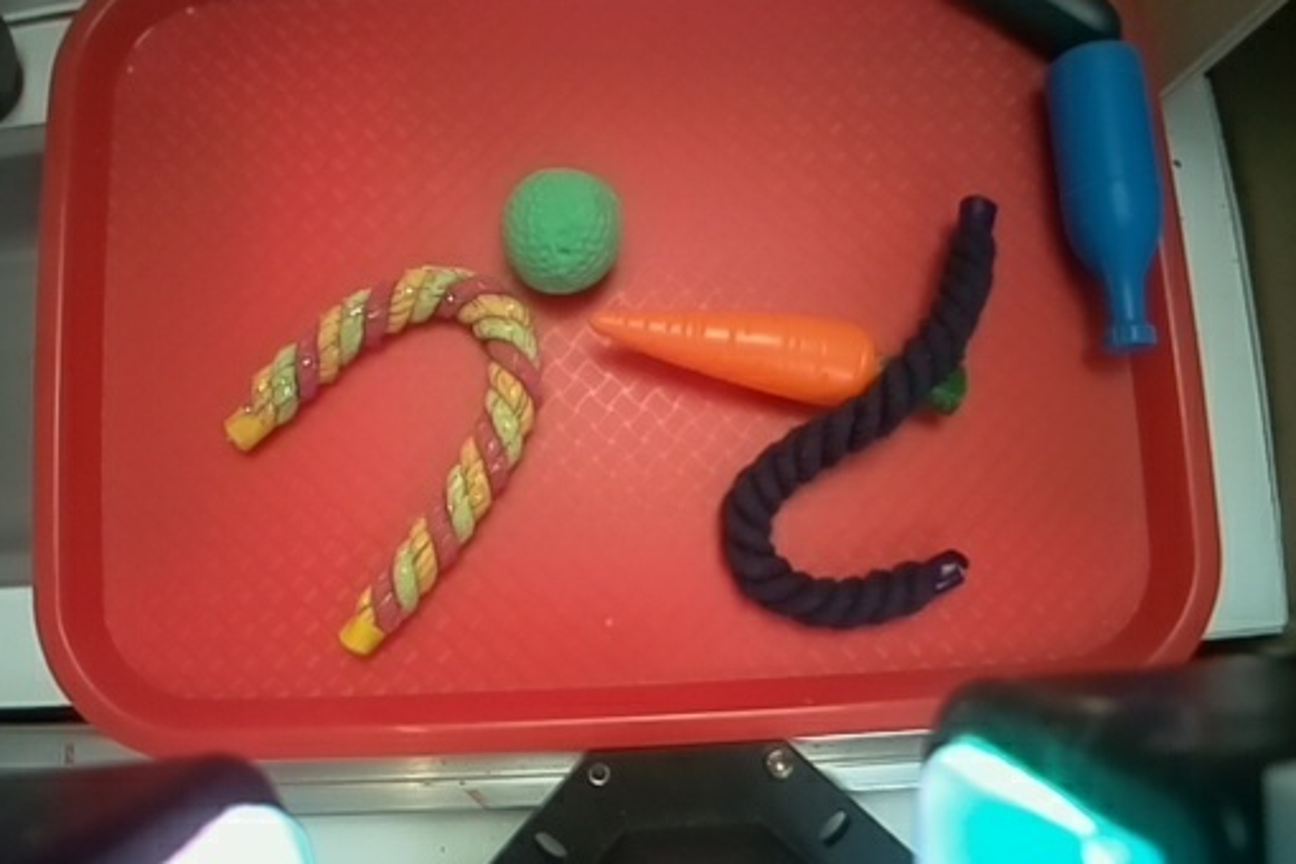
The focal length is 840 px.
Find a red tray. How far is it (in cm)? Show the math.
Pixel: (135, 41)
Edges: (40, 348), (1193, 310)
Apparent span = √((1193 − 40)² + (348 − 310)²) = 1154 px
Physical span ≈ 39.3 cm
Depth = focal length × physical span / apparent span = 840 × 39.3 / 1154 = 28.6 cm
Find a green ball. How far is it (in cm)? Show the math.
Pixel: (560, 232)
Edges: (561, 168), (561, 296)
Apparent span = 296 − 168 = 128 px
Physical span ≈ 4.1 cm
Depth = focal length × physical span / apparent span = 840 × 4.1 / 128 = 26.9 cm
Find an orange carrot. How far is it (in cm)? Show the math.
Pixel: (748, 346)
Edges: (629, 352), (881, 364)
Apparent span = √((881 − 629)² + (364 − 352)²) = 252 px
Physical span ≈ 8.1 cm
Depth = focal length × physical span / apparent span = 840 × 8.1 / 252 = 27.0 cm
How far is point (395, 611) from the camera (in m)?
0.271
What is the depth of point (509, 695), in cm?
27.6
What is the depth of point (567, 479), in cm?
28.2
